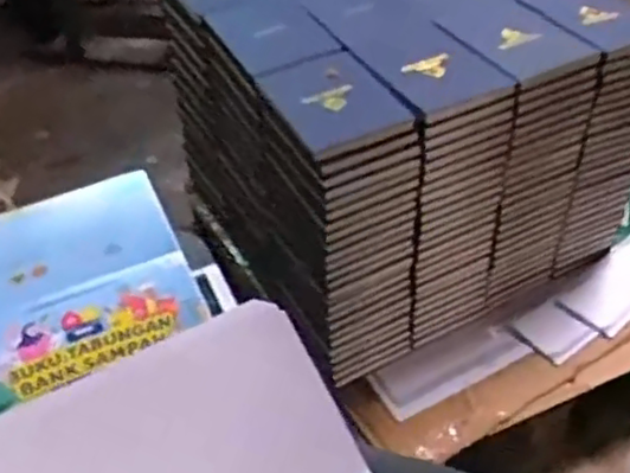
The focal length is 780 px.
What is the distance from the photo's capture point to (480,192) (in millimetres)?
1178

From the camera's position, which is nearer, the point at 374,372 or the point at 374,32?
the point at 374,32

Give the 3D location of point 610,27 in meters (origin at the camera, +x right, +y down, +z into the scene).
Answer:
(0.461, -0.325, 1.192)

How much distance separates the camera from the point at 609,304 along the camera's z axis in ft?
4.441

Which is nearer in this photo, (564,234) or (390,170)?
(390,170)

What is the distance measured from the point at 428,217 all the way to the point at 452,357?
304 mm

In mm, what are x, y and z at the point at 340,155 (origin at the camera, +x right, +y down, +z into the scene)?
(33, -103, 997)

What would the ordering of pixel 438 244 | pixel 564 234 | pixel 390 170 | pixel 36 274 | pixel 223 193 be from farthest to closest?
1. pixel 223 193
2. pixel 564 234
3. pixel 438 244
4. pixel 390 170
5. pixel 36 274

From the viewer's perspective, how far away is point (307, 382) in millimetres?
462

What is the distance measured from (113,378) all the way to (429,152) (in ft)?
2.215

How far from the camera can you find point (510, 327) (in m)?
1.304

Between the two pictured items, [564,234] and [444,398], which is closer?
[444,398]

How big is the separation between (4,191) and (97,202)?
1.572 metres

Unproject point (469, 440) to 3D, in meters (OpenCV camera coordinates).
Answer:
(0.237, 0.312, 1.207)

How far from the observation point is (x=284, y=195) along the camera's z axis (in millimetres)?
1193

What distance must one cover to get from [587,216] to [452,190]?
0.357 meters

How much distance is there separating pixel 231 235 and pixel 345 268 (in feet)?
1.531

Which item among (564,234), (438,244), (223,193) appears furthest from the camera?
(223,193)

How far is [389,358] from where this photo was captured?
130.2cm

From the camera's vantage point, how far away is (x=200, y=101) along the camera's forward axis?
1396 millimetres

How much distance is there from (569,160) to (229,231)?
26.54 inches

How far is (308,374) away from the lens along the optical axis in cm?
46.4

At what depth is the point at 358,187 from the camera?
1.038m
